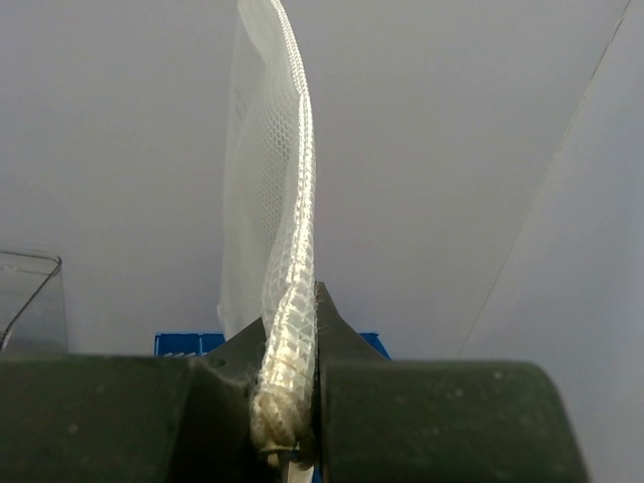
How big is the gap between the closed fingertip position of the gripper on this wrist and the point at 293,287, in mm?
58

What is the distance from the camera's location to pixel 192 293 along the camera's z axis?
23.28 inches

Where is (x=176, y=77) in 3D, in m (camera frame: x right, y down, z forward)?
(-0.170, -0.198, 0.457)

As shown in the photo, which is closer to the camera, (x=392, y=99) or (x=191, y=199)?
(x=392, y=99)

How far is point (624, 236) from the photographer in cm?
42.6

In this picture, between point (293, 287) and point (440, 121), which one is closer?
point (293, 287)

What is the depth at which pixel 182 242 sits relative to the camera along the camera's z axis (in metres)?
0.552

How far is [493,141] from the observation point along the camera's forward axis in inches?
20.46

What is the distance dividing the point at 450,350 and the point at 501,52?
18.26 inches

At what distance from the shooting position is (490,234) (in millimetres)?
583

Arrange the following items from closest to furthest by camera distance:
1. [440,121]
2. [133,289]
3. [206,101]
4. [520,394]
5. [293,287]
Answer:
[520,394] < [293,287] < [206,101] < [440,121] < [133,289]

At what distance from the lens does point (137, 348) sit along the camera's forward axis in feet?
2.064

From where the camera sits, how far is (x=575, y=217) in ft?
1.615

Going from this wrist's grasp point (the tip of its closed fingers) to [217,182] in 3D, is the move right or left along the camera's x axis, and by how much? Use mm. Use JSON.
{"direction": "left", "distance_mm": 131}

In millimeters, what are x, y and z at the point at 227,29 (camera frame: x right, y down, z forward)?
(-106, -244, 439)

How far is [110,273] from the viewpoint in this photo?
564 millimetres

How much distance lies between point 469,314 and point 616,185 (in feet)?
0.944

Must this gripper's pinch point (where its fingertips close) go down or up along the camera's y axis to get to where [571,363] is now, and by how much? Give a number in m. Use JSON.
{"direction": "down", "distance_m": 0.122}

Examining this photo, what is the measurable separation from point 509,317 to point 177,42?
0.570m

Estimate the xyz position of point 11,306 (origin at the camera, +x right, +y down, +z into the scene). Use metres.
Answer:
(-0.423, 0.080, 0.530)

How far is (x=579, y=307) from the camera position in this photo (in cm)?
46.7

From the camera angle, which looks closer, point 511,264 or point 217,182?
point 217,182

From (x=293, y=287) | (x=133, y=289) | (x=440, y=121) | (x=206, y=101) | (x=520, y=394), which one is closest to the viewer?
(x=520, y=394)

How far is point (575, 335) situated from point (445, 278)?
0.633 feet

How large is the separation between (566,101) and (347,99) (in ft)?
0.927

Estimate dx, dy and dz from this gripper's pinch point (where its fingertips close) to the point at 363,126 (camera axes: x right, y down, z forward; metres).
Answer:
(0.059, -0.170, 0.351)

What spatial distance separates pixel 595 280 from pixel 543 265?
0.083m
